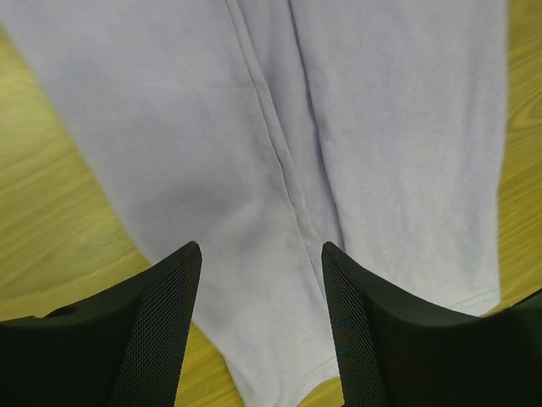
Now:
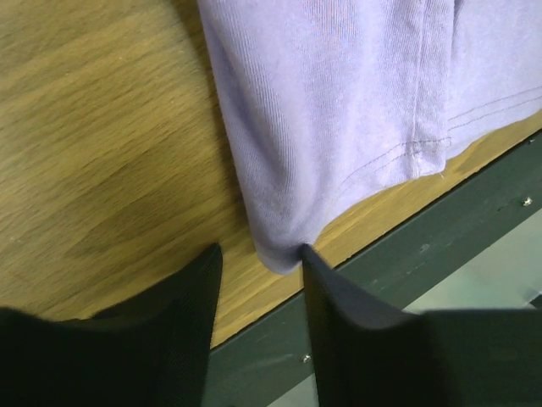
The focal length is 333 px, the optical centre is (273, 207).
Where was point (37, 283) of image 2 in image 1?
out of view
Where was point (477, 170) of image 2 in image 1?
hidden
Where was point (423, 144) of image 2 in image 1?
hidden
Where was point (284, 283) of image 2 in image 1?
out of view
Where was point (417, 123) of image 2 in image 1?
hidden
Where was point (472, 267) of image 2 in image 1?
out of view
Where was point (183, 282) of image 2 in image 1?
on the gripper
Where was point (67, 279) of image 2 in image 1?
out of view
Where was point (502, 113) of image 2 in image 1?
hidden
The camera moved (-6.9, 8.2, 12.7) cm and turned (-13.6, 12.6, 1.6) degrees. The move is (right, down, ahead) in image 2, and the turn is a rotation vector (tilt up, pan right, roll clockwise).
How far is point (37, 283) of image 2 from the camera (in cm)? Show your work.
Same point in image 1: out of view, so can't triangulate
Estimated depth ≈ 11.8 cm
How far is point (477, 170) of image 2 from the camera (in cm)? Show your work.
Same point in image 1: hidden, so can't triangulate
Estimated depth ≈ 23.1 cm
